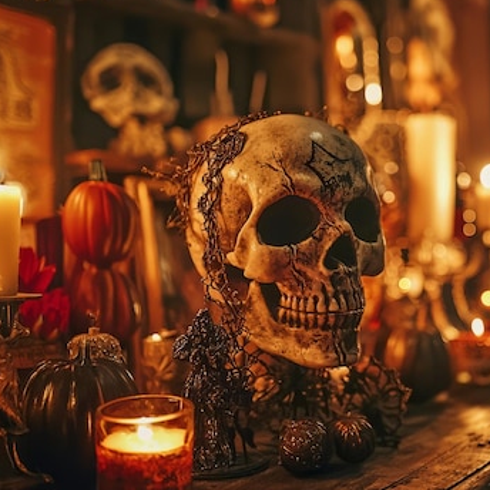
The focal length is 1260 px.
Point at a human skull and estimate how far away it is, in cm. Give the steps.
Position in the image: (295, 237)
Edge pixels: (275, 117), (318, 365)
Span in pixels = sqrt((318 - 275)^2 + (365 - 117)^2) = 252 px
True span: about 21.2 cm
Depth = focal length * true span / span in pixels = 1260 * 21.2 / 252 = 106.0 cm
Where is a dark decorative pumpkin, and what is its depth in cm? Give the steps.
Position in the image: (415, 346)
Edge pixels: (402, 299), (429, 399)
Span in pixels = sqrt((429 - 402)^2 + (399 - 299)^2) = 104 px
True span: about 10.2 cm
Depth = focal length * true span / span in pixels = 1260 * 10.2 / 104 = 123.6 cm
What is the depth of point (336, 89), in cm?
155.7
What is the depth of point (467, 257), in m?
1.520
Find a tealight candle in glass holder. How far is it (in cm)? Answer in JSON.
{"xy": [480, 355], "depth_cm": 132.7}
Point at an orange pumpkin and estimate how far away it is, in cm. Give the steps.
Position in the image: (100, 220)
Edge pixels: (93, 161), (106, 267)
Span in pixels = sqrt((106 - 93)^2 + (267 - 161)^2) = 107 px
True span: about 9.3 cm
Depth = focal length * true span / span in pixels = 1260 * 9.3 / 107 = 109.5 cm
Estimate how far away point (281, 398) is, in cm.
111.3
